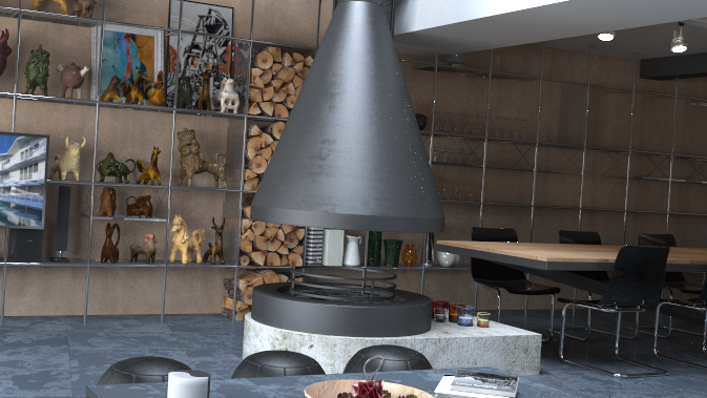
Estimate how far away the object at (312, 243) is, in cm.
745.2
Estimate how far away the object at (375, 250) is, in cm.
773.1
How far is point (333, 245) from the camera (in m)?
7.480
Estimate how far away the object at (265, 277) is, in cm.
726.2
